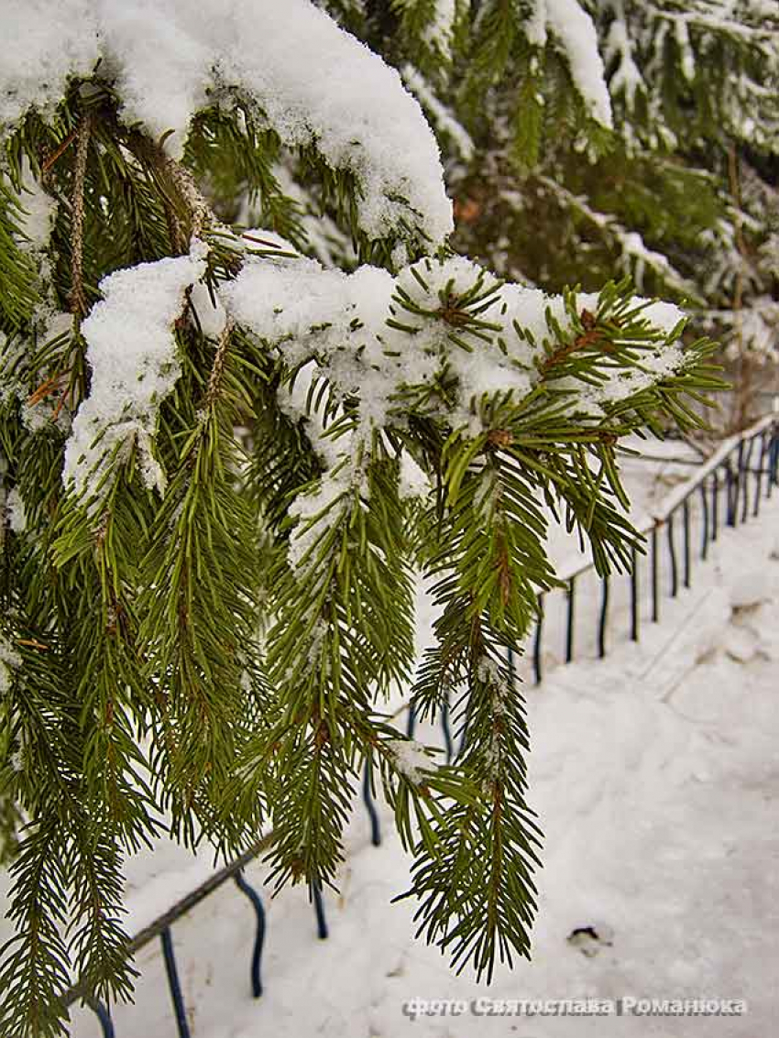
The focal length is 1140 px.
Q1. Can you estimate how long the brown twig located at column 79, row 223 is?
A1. close to 0.106m

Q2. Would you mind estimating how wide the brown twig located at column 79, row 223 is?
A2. Maybe 0.006m.

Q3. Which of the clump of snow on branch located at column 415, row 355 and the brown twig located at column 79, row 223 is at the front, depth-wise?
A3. Going with the clump of snow on branch.

